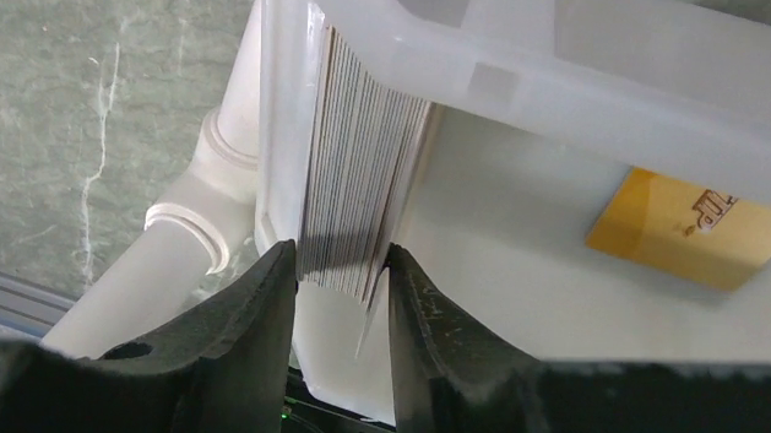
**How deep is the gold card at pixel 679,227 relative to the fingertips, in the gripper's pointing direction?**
~0.7 in.

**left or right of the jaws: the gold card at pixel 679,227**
Right.

